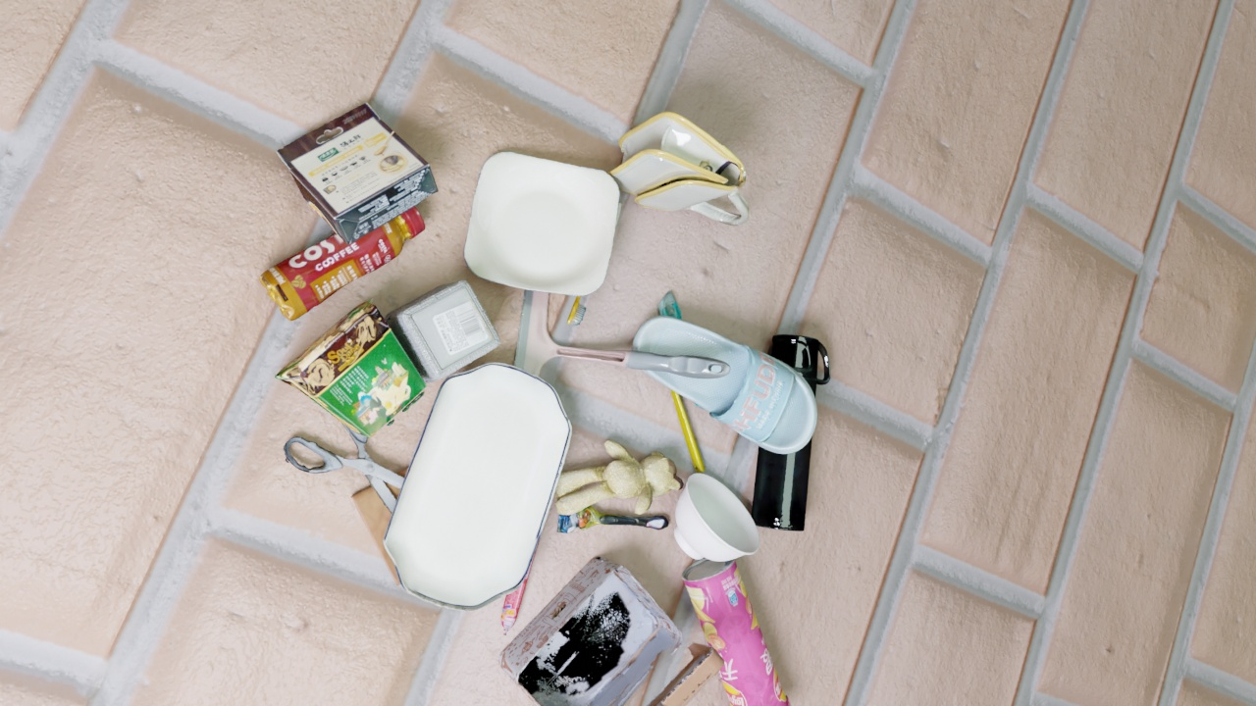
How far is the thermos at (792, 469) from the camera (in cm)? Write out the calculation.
Edge pixels: (802, 335), (780, 530)
True size parallel to the image plane ≈ 24.9 cm
Size in pixels = √((802 − 780)² + (530 − 335)²) = 196 px
Focal length ≈ 900 px
Distance from the camera = focal length × true size / size in pixels = 900 × 24.9 / 196 = 114.3 cm
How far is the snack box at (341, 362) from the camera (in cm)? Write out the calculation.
Edge pixels: (285, 383), (376, 306)
True size parallel to the image plane ≈ 12.2 cm
Size in pixels = √((376 − 285)² + (383 − 306)²) = 119 px
Distance from the camera = focal length × true size / size in pixels = 900 × 12.2 / 119 = 92.3 cm
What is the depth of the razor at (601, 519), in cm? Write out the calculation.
Edge pixels: (558, 520), (666, 516)
True size parallel to the image plane ≈ 13.0 cm
Size in pixels = √((666 − 558)² + (520 − 516)²) = 108 px
Distance from the camera = focal length × true size / size in pixels = 900 × 13.0 / 108 = 108.3 cm
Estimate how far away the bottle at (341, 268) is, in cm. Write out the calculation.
Edge pixels: (271, 299), (419, 211)
True size parallel to the image plane ≈ 18.2 cm
Size in pixels = √((419 − 271)² + (299 − 211)²) = 172 px
Distance from the camera = focal length × true size / size in pixels = 900 × 18.2 / 172 = 95.2 cm
